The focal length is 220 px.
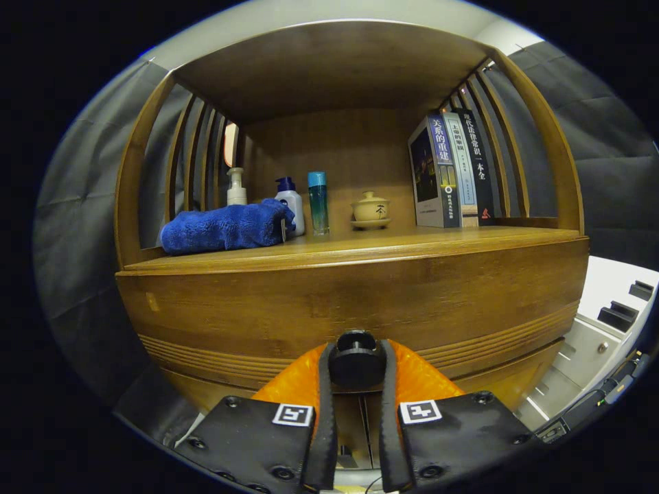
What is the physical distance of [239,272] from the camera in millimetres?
159

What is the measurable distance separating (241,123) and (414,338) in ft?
2.16

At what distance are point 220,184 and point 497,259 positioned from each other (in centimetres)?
50.9

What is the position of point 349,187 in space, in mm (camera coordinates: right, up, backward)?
(43, 159, -507)

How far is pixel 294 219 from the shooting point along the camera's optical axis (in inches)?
17.79

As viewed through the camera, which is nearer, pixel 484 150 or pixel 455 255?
pixel 455 255

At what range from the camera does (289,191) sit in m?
0.45

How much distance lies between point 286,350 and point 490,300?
171 millimetres

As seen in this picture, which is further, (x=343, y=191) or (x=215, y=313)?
(x=343, y=191)

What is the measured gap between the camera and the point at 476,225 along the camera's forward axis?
0.32 meters

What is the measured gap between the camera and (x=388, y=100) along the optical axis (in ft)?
1.40

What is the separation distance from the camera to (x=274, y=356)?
159 mm

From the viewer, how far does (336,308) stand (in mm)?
152

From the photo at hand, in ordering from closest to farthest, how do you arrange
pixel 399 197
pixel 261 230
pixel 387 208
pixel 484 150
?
pixel 261 230
pixel 484 150
pixel 387 208
pixel 399 197

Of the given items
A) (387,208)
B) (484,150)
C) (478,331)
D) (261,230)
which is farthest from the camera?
(387,208)

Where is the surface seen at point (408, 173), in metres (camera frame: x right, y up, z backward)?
(0.185, 0.206, -0.490)

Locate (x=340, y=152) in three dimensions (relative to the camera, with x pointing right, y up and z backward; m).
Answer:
(0.021, 0.261, -0.498)

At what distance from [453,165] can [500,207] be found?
4.65 inches

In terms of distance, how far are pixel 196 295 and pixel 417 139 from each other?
1.599 feet

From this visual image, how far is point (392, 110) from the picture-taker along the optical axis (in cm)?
47.0

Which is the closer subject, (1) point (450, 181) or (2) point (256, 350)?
(2) point (256, 350)

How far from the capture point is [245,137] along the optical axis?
0.51 metres

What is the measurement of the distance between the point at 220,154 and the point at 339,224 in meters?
0.34
